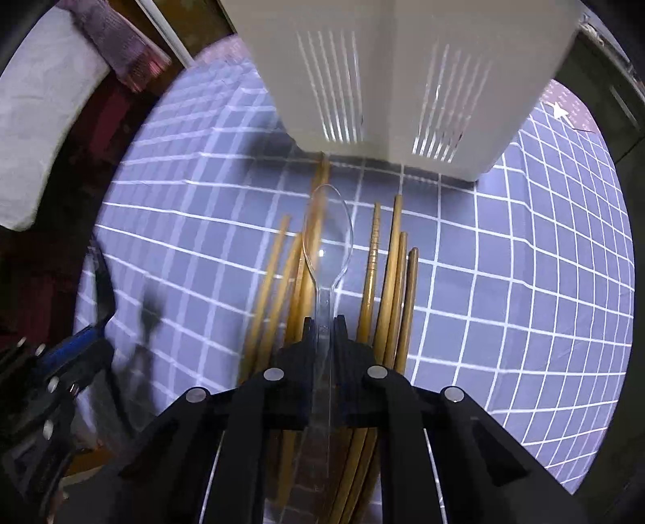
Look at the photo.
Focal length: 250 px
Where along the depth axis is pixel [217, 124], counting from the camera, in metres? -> 0.193 m
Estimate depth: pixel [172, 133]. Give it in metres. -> 0.207 m
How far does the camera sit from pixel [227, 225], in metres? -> 0.165 m
